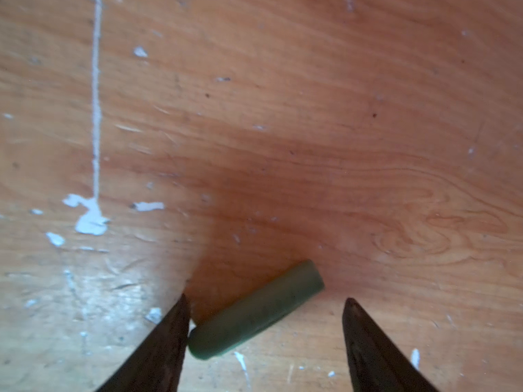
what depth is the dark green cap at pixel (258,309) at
9.5 centimeters

